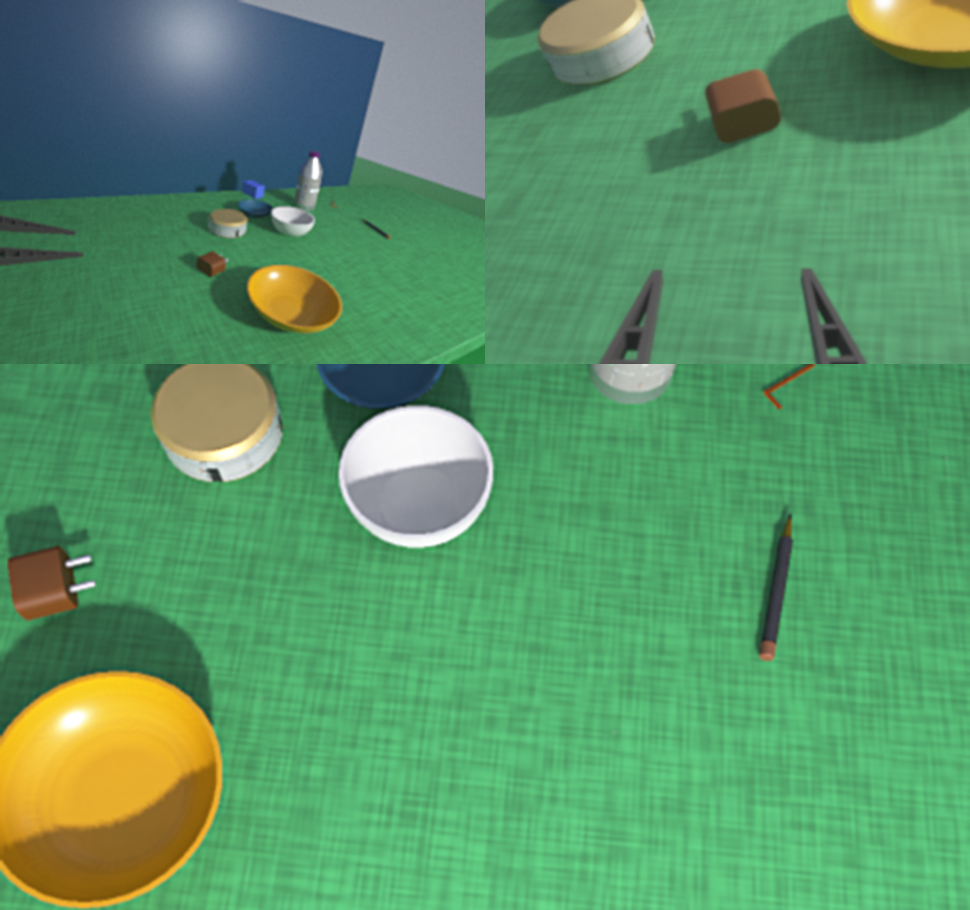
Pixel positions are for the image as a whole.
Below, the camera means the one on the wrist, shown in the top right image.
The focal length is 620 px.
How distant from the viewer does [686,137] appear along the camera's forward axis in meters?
0.397

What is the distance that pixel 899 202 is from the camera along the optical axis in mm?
319

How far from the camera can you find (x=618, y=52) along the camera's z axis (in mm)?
452

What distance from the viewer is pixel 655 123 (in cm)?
41.6

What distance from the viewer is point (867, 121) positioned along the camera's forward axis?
1.207 ft

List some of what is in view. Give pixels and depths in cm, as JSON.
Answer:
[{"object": "charger", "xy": [742, 106], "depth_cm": 36.6}, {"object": "can", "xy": [596, 37], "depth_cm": 44.5}, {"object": "bowl", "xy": [964, 1], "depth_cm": 42.6}]

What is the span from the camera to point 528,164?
416mm

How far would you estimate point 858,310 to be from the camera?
0.922ft

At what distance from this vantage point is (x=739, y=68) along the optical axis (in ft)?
1.439
